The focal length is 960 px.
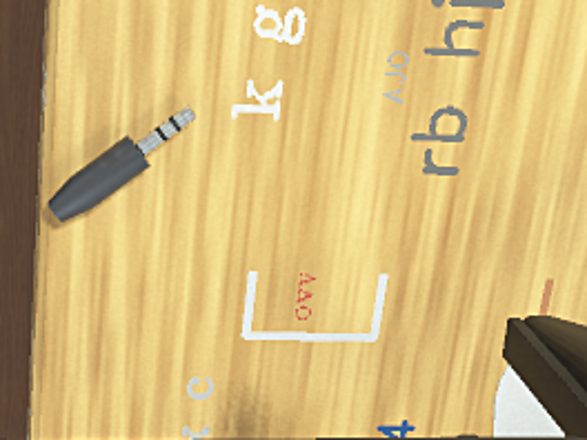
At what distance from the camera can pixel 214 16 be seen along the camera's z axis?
0.199 metres

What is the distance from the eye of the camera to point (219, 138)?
0.207 meters

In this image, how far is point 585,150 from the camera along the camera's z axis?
23.2 centimetres

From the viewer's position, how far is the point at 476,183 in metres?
0.227

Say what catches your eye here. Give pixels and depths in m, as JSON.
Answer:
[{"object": "plug", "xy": [114, 170], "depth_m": 0.195}]

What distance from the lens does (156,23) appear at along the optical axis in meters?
0.196
